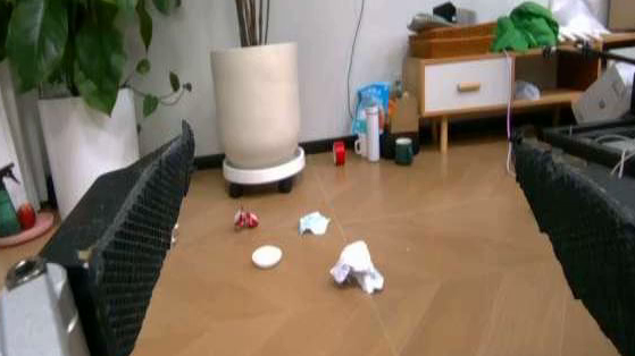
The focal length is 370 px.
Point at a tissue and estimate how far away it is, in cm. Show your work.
Location: (354, 263)
Endpoints: (336, 281), (371, 263)
Apparent size = √((371 - 336)² + (281 - 263)²) = 39 px
Real size ≈ 10.4 cm
Depth = focal length · real size / apparent size = 370 · 10.4 / 39 = 98.7 cm
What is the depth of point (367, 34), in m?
2.119
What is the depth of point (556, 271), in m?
0.990
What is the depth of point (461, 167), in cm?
175.7
